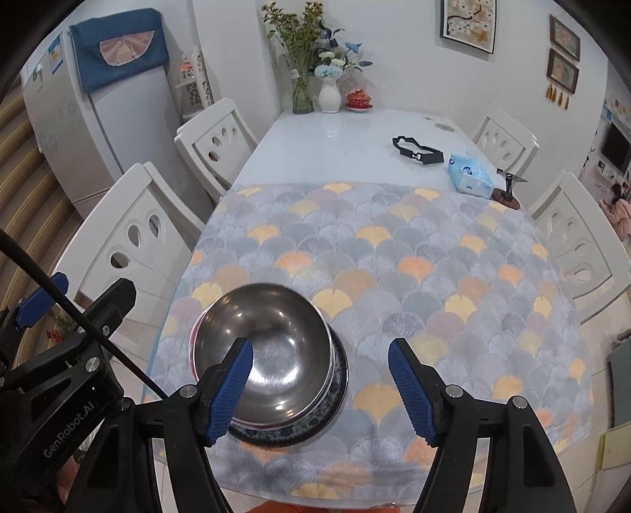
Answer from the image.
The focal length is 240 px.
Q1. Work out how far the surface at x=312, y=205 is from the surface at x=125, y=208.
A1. The estimated distance from the surface at x=125, y=208 to the surface at x=312, y=205 is 38.6 centimeters.

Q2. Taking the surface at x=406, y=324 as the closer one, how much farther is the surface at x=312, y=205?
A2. How much farther the surface at x=312, y=205 is than the surface at x=406, y=324 from the camera: 14.5 centimeters.

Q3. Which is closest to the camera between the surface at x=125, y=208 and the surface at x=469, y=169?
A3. The surface at x=125, y=208 and the surface at x=469, y=169 differ in depth, and the closer of them is the surface at x=125, y=208.

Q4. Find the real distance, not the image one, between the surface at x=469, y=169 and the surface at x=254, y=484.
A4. The segment joining the surface at x=469, y=169 and the surface at x=254, y=484 has a length of 71.3 centimeters.

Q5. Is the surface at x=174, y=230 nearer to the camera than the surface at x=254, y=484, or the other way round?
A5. Of the surface at x=254, y=484 and the surface at x=174, y=230, the camera is closer to the surface at x=254, y=484.

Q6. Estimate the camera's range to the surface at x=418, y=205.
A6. The camera is separated from the surface at x=418, y=205 by 43.7 centimeters.

